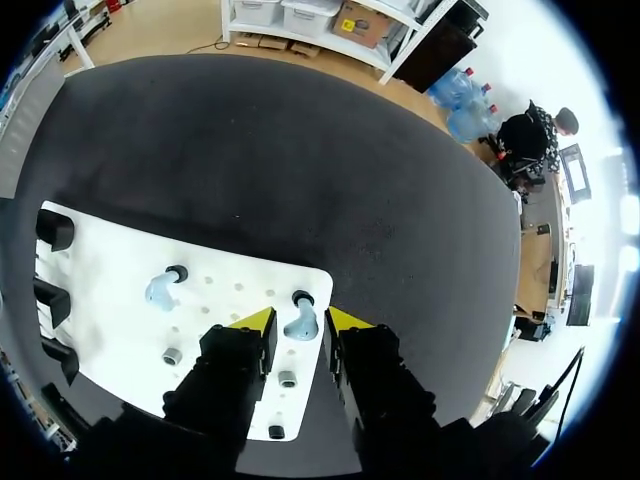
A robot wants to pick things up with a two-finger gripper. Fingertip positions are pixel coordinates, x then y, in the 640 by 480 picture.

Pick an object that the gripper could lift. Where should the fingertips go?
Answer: [[148, 281], [199, 288]]

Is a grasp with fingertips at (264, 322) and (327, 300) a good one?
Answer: Yes

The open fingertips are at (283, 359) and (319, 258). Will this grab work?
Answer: Yes

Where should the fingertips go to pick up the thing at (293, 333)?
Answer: [[273, 293], [319, 323]]

